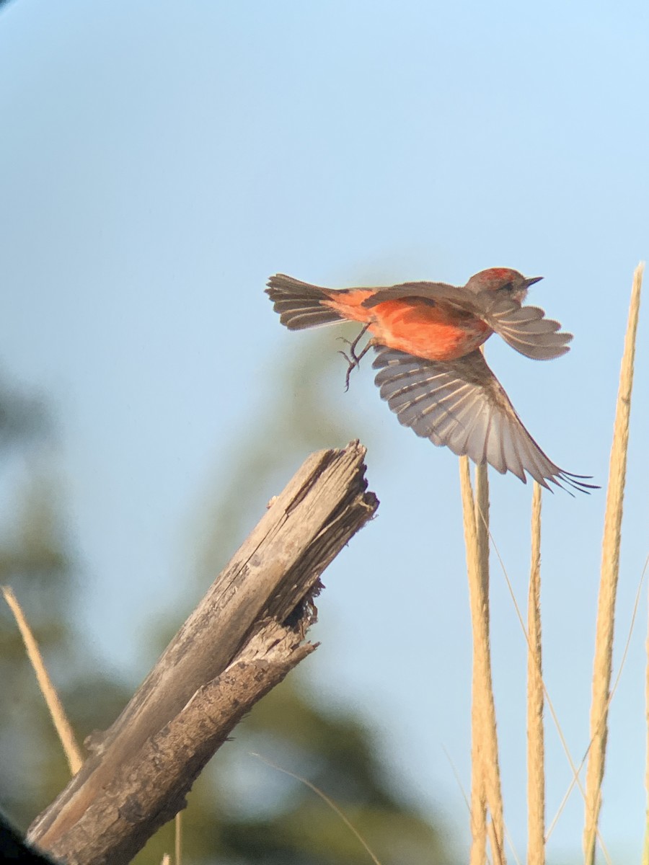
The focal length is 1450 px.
the vermilion flycatcher z-depth - 69.4 cm.
